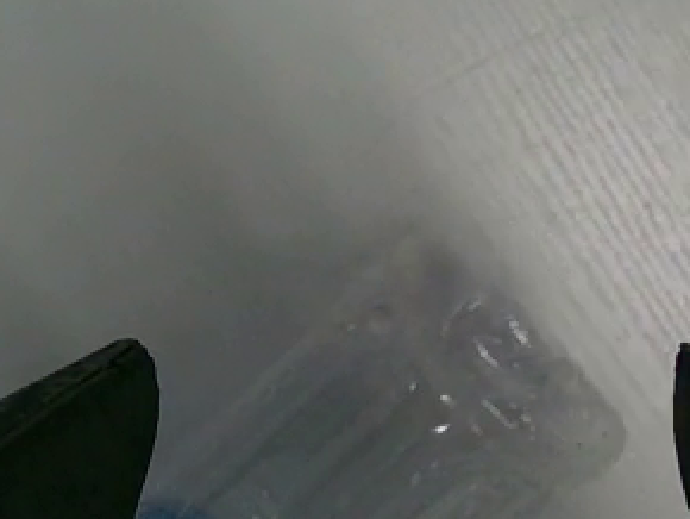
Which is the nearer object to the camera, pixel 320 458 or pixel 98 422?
pixel 98 422

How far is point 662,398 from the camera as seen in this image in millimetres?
220

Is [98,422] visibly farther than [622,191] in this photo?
No

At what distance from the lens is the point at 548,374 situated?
0.22 metres

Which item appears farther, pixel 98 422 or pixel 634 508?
pixel 634 508

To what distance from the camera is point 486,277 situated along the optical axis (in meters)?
0.22

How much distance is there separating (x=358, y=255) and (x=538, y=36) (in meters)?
0.07

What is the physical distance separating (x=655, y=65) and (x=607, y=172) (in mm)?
28

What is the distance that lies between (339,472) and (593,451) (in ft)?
0.20

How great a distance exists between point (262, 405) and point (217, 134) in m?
0.07

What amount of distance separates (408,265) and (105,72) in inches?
3.39

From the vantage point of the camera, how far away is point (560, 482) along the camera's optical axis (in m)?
0.23

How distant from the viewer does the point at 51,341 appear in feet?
0.78

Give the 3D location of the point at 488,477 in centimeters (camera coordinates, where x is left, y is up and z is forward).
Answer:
(-3.5, -5.3, 22.7)

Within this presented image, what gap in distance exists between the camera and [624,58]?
0.708ft

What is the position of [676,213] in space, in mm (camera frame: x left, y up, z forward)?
(-79, 11, 217)

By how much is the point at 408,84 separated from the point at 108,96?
72 mm

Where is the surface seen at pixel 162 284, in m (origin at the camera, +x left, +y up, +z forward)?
(0.044, -0.006, 0.233)

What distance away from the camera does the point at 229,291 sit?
23.1 cm

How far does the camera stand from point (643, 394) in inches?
8.69

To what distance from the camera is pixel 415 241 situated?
0.737 feet
